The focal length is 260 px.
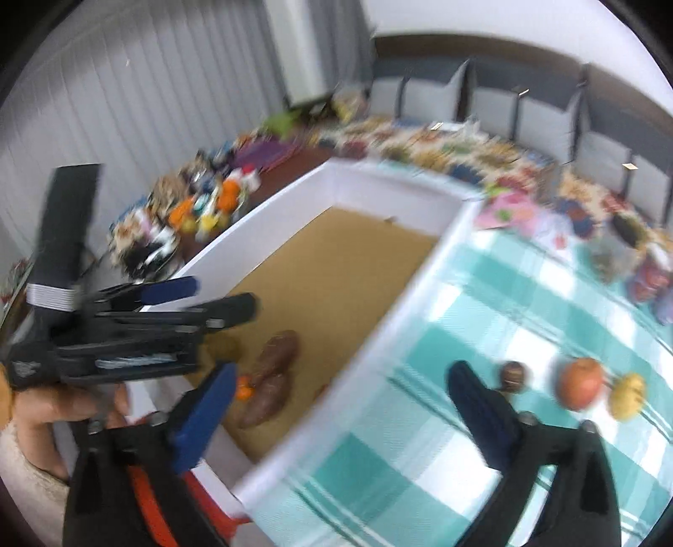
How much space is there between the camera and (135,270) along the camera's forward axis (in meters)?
0.58

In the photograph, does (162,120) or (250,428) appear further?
(162,120)

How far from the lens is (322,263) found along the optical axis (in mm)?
428

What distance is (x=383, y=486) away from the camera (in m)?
0.21

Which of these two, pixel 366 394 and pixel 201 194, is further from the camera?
pixel 201 194

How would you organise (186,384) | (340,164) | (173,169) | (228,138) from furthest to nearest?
(228,138) > (173,169) > (340,164) > (186,384)

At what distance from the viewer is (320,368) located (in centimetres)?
31.1

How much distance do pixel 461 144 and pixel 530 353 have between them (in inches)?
37.35

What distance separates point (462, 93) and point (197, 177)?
1298 millimetres

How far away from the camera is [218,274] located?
39.4cm

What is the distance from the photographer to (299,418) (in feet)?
0.90

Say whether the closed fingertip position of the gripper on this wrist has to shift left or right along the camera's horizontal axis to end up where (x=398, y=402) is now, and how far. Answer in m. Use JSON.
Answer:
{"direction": "right", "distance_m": 0.065}

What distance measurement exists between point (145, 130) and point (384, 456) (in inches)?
113.40

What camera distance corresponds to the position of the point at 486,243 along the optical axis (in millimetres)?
400

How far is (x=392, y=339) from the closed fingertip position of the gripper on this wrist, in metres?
0.10

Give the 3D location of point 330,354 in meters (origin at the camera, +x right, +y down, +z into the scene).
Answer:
(-0.012, 0.082, 0.322)

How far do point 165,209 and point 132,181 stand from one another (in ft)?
5.38

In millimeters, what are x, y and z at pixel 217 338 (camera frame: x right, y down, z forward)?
(-177, 70, 340)

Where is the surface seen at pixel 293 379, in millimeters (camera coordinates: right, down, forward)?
(-58, 112, 307)

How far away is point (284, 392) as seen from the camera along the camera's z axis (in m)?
0.28

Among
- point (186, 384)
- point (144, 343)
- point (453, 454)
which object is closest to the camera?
point (144, 343)

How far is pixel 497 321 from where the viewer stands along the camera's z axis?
306 millimetres

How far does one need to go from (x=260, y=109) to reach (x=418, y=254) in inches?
116.06

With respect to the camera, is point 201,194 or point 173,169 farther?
point 173,169

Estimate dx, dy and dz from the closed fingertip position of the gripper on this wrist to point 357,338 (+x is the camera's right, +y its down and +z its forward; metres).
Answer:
(0.021, 0.026, 0.201)

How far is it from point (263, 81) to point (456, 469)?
3308 millimetres

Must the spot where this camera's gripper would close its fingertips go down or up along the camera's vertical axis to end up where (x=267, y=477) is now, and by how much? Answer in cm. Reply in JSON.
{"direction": "down", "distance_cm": 10.7}
